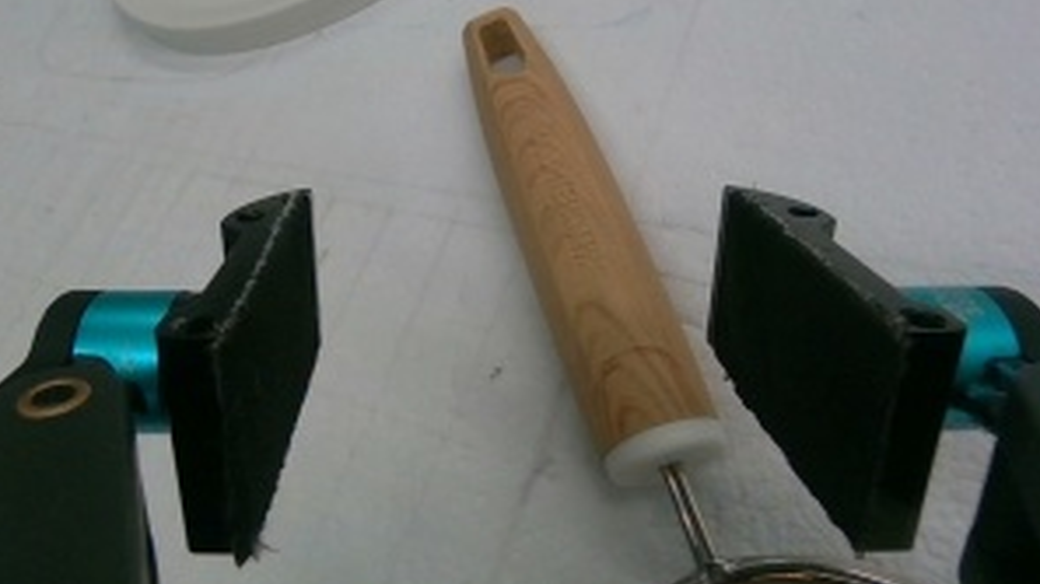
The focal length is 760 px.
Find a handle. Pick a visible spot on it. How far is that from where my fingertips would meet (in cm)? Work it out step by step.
Where the fingertips would meet: at (498, 260), depth ~ 11.2 cm
Handle: at (611, 312), depth ~ 13.6 cm
Forward = object depth - fingertip depth = 13.6 - 11.2 = 2.4 cm
Right of the fingertips ~ 2.2 cm
Down from the fingertips ~ 1.1 cm
Total distance = sqrt(forward**2 + right**2 + down**2) = sqrt(2.4**2 + 2.2**2 + 1.1**2) = 3.4 cm
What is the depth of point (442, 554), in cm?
14.5
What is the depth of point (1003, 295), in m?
0.08
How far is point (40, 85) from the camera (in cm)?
30.9
